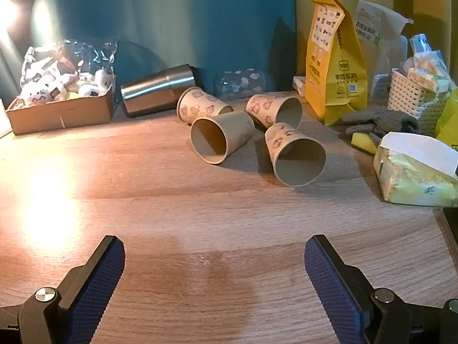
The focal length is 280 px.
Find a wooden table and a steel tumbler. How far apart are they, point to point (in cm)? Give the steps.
Wooden table: pixel (173, 210), depth ≈ 33.9 cm
Steel tumbler: pixel (157, 90), depth ≈ 54.9 cm
Difference across the image ≈ 21.6 cm
Depth difference = 54.9 - 33.9 = 21.0 cm
Straight-line distance = sqrt(difference across the image^2 + depth difference^2) = sqrt(21.6^2 + 21.0^2) = 30.1 cm
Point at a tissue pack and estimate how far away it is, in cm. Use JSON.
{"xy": [418, 174], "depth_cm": 28.9}
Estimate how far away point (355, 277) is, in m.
0.08
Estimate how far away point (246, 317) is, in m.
0.22
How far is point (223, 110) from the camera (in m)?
0.47
